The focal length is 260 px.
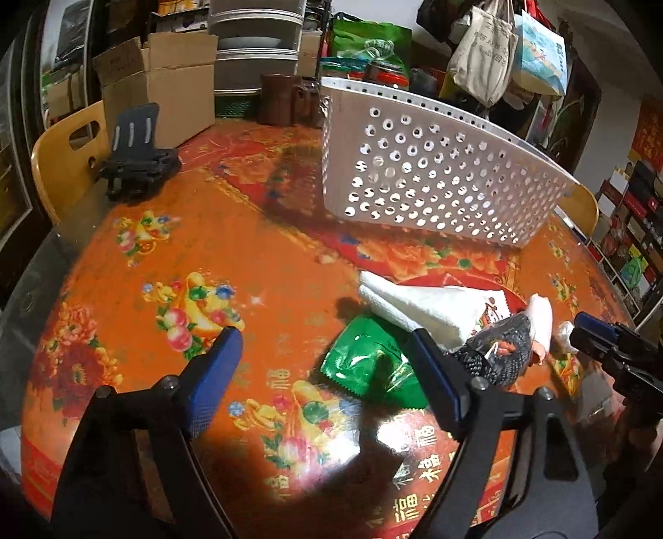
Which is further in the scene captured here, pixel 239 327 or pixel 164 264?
pixel 164 264

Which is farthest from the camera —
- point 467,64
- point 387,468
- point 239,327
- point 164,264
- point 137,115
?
point 467,64

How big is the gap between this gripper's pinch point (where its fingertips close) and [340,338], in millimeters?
15

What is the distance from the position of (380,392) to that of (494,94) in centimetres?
104.4

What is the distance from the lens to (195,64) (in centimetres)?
29.5

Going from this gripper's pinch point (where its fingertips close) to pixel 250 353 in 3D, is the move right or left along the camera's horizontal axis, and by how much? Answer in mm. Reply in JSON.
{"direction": "left", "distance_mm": 44}

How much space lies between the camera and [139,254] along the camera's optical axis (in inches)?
7.02

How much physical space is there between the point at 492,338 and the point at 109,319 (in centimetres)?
24.9

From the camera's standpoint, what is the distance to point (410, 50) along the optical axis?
33.14 inches

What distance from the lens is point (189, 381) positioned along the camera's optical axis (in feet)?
0.226

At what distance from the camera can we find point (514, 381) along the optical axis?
108 mm

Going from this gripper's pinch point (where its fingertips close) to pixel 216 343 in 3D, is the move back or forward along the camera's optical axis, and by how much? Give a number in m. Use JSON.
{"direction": "back", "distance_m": 0.036}

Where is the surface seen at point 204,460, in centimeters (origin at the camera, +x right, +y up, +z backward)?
(-6.2, -10.1, -8.9)

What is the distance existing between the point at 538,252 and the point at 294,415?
0.377 meters

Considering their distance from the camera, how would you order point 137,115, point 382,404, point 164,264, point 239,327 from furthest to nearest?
point 137,115
point 164,264
point 239,327
point 382,404

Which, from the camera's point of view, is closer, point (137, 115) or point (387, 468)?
point (387, 468)

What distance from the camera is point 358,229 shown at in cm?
24.1

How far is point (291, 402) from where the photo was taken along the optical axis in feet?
0.402

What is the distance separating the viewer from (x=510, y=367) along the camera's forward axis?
0.344 feet

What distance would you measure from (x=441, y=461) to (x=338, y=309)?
0.405ft

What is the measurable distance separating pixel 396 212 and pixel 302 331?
0.133 meters

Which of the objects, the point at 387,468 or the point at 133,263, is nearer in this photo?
the point at 387,468

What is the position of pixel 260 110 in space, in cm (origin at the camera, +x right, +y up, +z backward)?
(-13.4, 31.4, -45.4)

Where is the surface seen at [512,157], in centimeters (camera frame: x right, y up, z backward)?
(16.2, 8.9, -16.1)

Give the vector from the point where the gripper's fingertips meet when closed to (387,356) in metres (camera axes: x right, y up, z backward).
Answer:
(0.035, -0.018, -0.001)

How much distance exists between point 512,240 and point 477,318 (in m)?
0.184

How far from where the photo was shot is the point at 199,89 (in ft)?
1.127
